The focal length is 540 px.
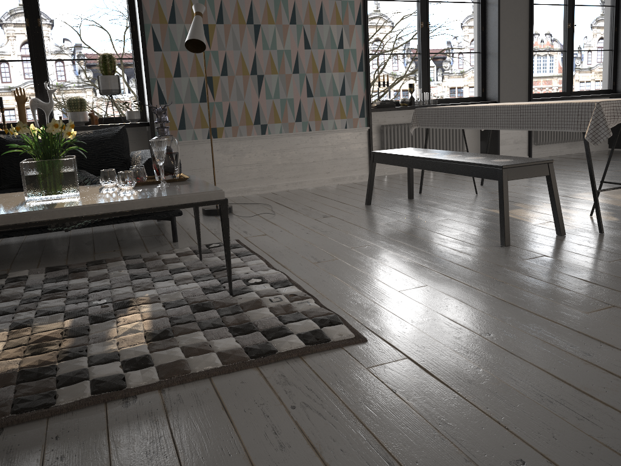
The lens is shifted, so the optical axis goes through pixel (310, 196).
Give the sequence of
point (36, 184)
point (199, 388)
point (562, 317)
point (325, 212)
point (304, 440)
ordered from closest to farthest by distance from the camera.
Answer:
1. point (304, 440)
2. point (199, 388)
3. point (562, 317)
4. point (36, 184)
5. point (325, 212)

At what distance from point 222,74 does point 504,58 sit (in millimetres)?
3497

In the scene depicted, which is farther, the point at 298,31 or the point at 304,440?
the point at 298,31

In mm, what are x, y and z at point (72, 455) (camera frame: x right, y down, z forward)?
(-609, 664, 1374)

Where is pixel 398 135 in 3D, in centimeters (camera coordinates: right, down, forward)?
(104, -72, 630)

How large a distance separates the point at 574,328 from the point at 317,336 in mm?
930

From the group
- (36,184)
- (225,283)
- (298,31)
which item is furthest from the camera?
(298,31)

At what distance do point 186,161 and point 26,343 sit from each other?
10.8ft

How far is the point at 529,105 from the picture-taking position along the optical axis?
3563 millimetres

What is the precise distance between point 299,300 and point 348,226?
1545 millimetres

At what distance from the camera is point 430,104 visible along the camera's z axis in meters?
6.27

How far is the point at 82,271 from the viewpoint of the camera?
2980 millimetres

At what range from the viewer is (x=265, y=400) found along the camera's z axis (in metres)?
1.58

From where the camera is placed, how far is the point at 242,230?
3865mm

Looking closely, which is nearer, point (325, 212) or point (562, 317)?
point (562, 317)

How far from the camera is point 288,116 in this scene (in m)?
5.55

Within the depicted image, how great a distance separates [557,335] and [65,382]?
1668mm

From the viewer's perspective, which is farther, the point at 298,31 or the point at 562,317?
the point at 298,31

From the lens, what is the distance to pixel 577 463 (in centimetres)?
124

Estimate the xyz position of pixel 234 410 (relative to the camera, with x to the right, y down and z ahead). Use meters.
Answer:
(-0.22, 0.61, 1.54)

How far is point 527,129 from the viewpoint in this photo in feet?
11.8

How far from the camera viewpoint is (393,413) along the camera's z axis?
4.84 ft

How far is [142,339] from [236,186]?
3472 mm
